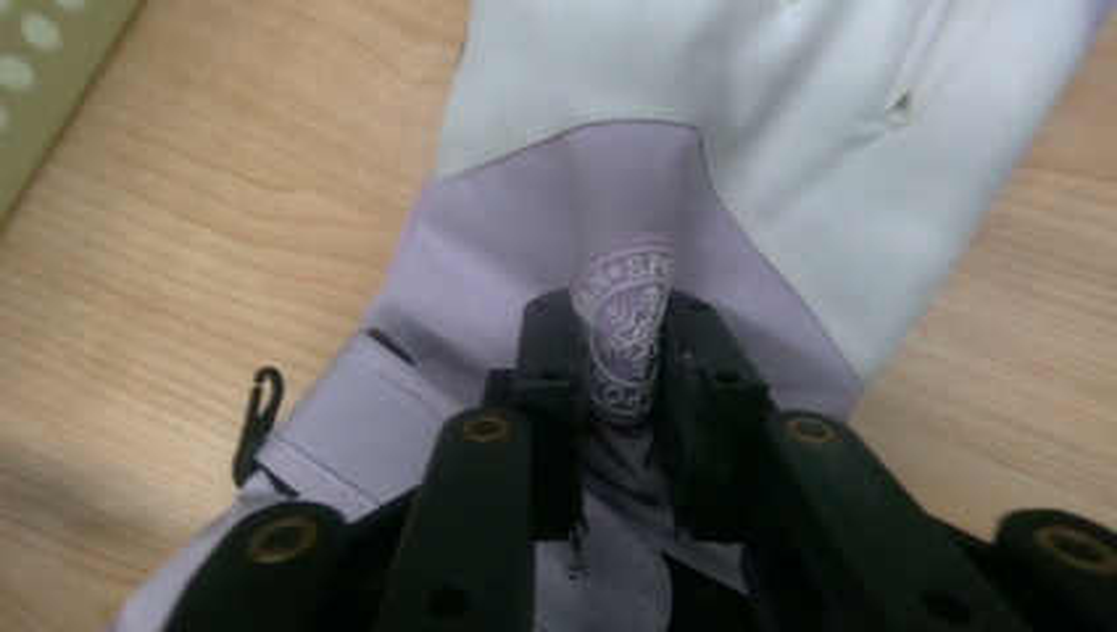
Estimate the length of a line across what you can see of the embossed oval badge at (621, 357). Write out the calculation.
True span ≈ 2.8 cm
Edge pixels: (621, 251), (621, 422)
Span in pixels = 422 - 251 = 171 px
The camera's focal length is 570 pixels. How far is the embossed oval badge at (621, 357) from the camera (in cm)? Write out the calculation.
Distance from the camera = focal length × true span / span in pixels = 570 × 2.8 / 171 = 9.3 cm
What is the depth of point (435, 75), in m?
0.183
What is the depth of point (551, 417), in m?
0.075
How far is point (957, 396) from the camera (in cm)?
14.8
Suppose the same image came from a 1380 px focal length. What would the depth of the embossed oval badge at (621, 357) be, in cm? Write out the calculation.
Distance from the camera = focal length × true span / span in pixels = 1380 × 2.8 / 171 = 22.6 cm
